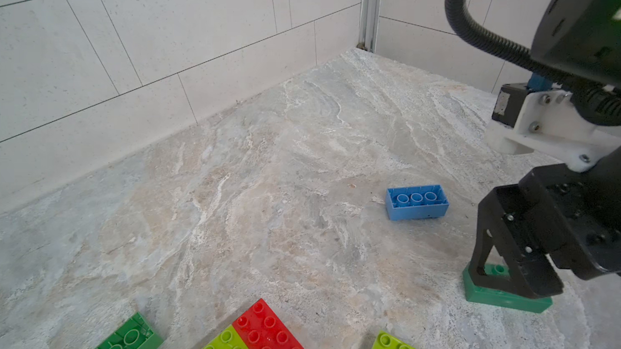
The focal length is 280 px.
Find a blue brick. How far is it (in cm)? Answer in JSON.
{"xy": [405, 208], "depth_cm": 31.3}
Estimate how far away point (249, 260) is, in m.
0.310
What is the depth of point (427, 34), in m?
0.594
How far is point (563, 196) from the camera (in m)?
0.170
